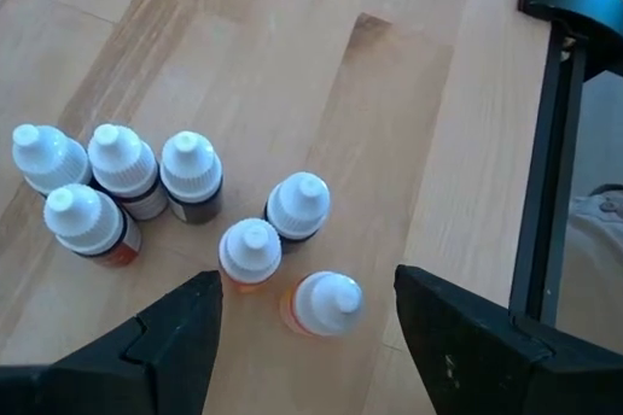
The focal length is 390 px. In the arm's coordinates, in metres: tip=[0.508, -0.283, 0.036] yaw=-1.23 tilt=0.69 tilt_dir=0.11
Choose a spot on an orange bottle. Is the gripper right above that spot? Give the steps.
Orange bottle: at (326, 304)
Going straight down, the gripper lands at: (306, 278)
Offset right in the picture: about 0.002 m
Offset up in the picture: about -0.007 m
Picture right, in the arm's axes = (cos(yaw), sin(yaw)) = (cos(-1.23), sin(-1.23)) = (0.334, -0.942)
Picture up, in the arm's axes = (-sin(yaw), cos(yaw)) = (0.942, 0.334)
Move = offset right * picture right + offset up * picture up = 0.002 * (0.334, -0.942) + (-0.007) * (0.942, 0.334) = (-0.006, -0.004) m
Goal = tip + move = (0.508, -0.283) + (-0.006, -0.004) = (0.502, -0.287) m
Distance to move = sqrt((-0.006)^2 + (-0.004)^2) = 0.007 m
Lined up (within 0.02 m)? 0.007 < 0.02, so yes
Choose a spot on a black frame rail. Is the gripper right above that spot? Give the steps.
Black frame rail: at (545, 169)
Going straight down, the gripper lands at: (306, 278)
Offset right in the picture: about 0.114 m
Offset up in the picture: about 0.053 m
Picture right, in the arm's axes = (cos(yaw), sin(yaw)) = (cos(-1.23), sin(-1.23)) = (0.334, -0.942)
Picture up, in the arm's axes = (-sin(yaw), cos(yaw)) = (0.942, 0.334)
Move = offset right * picture right + offset up * picture up = 0.114 * (0.334, -0.942) + 0.053 * (0.942, 0.334) = (0.088, -0.090) m
Goal = tip + move = (0.508, -0.283) + (0.088, -0.090) = (0.596, -0.373) m
Distance to move = sqrt(0.088^2 + (-0.090)^2) = 0.126 m
Lined up (within 0.02 m)? 0.126 >= 0.02, so no
